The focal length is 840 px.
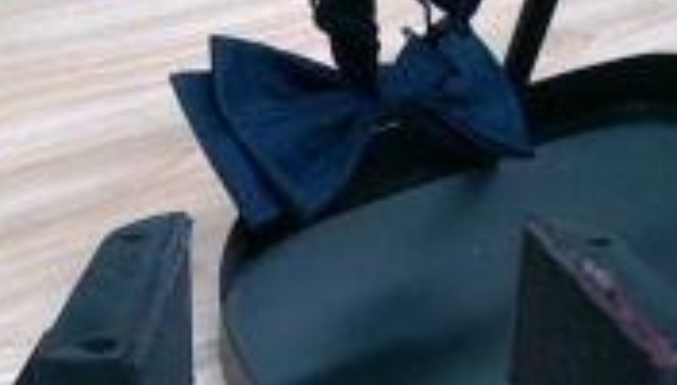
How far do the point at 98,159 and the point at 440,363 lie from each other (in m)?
0.166

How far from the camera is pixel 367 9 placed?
0.713 ft

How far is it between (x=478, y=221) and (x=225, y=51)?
0.160 m

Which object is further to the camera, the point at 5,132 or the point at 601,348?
the point at 5,132

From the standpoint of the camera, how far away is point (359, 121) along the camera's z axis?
0.761 ft

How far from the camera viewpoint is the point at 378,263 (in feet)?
1.060

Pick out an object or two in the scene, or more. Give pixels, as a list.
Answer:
- bow tie (344, 121)

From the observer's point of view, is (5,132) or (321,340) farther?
(5,132)

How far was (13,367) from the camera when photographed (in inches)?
10.77

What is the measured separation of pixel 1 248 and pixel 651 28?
1.171 ft

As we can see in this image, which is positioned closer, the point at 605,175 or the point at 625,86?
the point at 605,175

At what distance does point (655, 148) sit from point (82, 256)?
25.9cm

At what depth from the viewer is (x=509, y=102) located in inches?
10.41

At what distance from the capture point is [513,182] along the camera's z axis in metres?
0.366

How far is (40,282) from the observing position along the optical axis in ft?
0.985

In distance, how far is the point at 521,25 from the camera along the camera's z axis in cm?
32.0

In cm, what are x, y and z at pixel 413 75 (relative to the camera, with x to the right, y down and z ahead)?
(2.1, -3.3, 24.2)

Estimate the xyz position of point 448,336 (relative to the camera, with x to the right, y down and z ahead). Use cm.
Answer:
(3.9, 5.2, 30.3)
